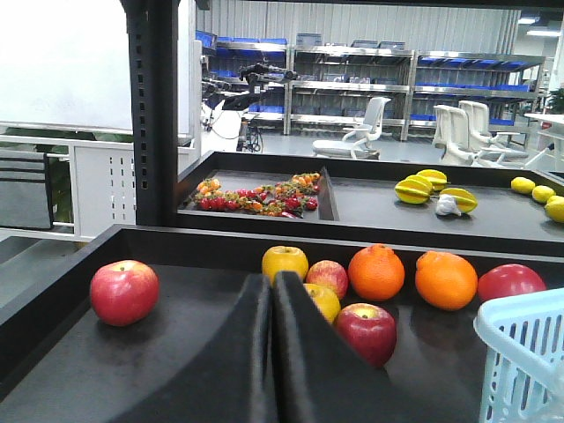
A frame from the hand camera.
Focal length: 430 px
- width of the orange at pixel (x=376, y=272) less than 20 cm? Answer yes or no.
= Yes
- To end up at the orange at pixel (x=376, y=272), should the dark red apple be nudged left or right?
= left
